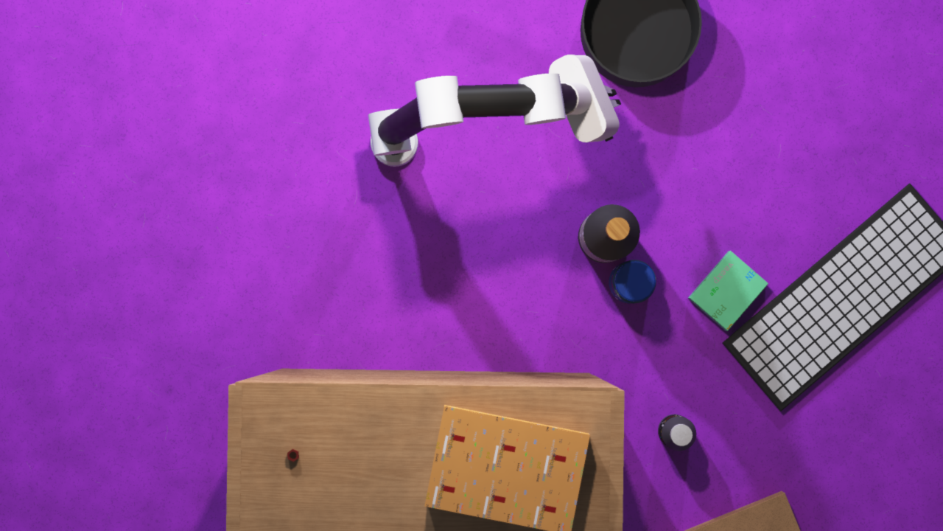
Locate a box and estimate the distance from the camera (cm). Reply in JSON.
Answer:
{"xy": [728, 290], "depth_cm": 307.2}

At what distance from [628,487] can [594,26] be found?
67.1 centimetres

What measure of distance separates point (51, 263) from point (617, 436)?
1.02m

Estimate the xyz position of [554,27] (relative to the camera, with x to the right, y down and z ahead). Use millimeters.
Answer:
(121, -347, 3109)

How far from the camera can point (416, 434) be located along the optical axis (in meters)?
2.49

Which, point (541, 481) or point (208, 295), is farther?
point (208, 295)

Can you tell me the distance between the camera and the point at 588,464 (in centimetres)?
248.5

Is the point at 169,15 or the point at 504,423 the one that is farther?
the point at 169,15

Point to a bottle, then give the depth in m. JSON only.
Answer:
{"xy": [608, 234], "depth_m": 2.801}

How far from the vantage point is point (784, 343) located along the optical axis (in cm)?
308.2

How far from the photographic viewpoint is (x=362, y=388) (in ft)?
8.16

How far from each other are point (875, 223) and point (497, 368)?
587 mm

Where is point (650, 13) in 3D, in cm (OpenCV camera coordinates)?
(26.1, -36.7, 310.6)

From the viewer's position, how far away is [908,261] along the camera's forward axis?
308.7 centimetres

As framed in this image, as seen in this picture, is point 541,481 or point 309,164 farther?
point 309,164

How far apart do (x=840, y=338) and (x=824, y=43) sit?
17.00 inches

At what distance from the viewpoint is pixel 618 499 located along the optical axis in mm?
2483

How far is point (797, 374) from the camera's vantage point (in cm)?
308.4

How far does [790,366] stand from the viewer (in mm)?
3081
